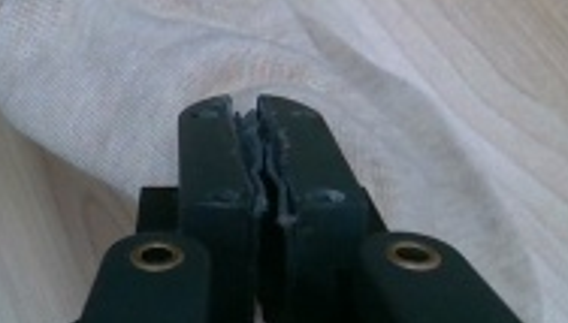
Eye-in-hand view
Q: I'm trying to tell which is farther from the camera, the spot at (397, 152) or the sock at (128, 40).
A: spot at (397, 152)
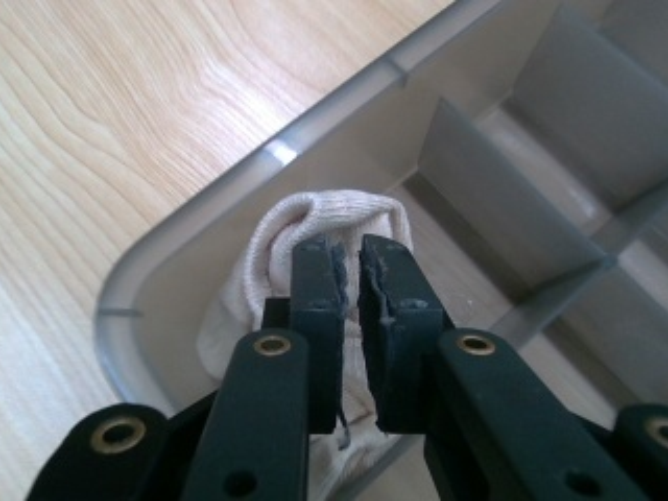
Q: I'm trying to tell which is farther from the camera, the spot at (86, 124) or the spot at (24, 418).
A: spot at (86, 124)
